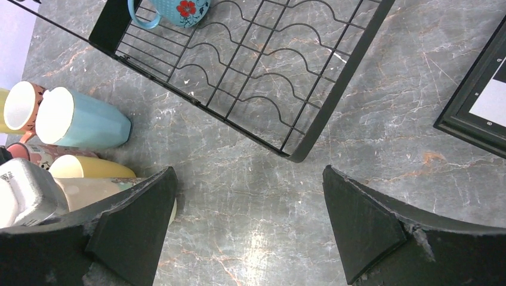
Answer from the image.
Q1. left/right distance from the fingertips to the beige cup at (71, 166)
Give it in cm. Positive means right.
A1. -24.5

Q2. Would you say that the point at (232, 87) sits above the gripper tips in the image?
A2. yes

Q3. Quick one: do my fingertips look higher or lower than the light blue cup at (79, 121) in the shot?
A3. lower

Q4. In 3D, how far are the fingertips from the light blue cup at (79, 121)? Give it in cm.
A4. 31.7

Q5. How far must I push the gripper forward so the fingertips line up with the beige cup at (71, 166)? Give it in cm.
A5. 11.5

